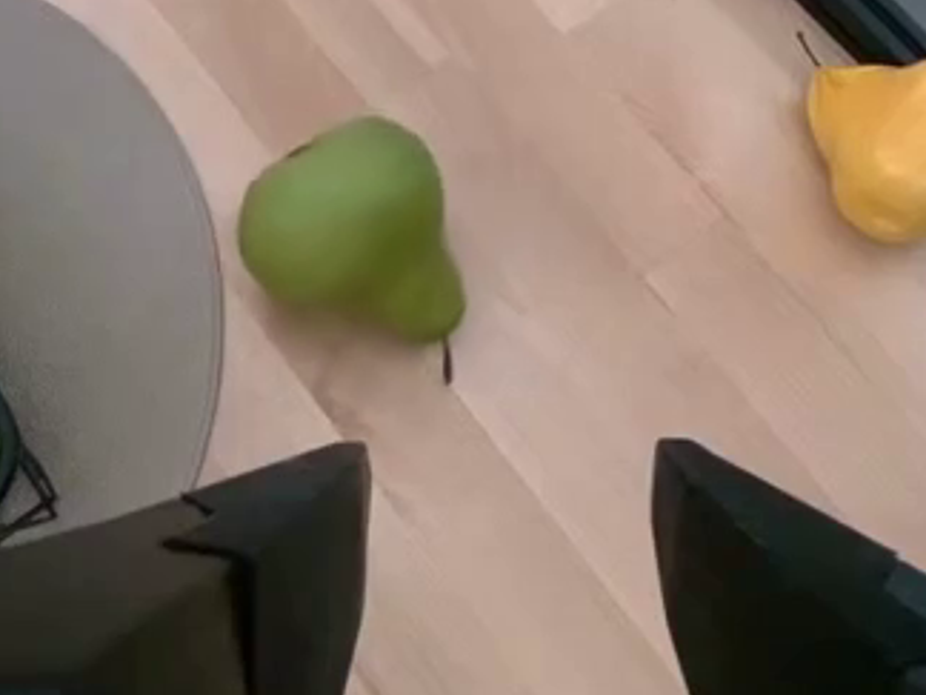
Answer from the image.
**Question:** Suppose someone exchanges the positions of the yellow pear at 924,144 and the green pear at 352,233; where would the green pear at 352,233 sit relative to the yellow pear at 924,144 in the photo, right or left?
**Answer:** right

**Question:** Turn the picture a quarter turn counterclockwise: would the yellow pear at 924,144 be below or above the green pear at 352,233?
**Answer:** above

